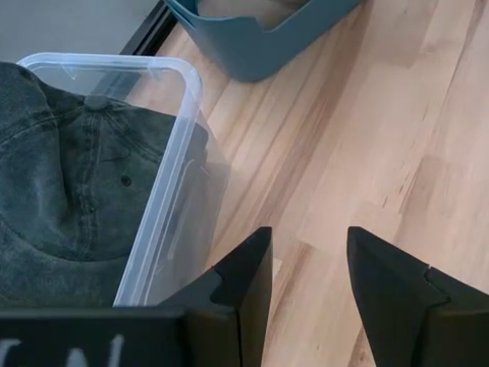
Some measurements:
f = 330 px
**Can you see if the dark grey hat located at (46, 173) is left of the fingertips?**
Yes.

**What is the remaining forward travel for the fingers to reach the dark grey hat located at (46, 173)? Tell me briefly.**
4.4 inches in the pointing direction.

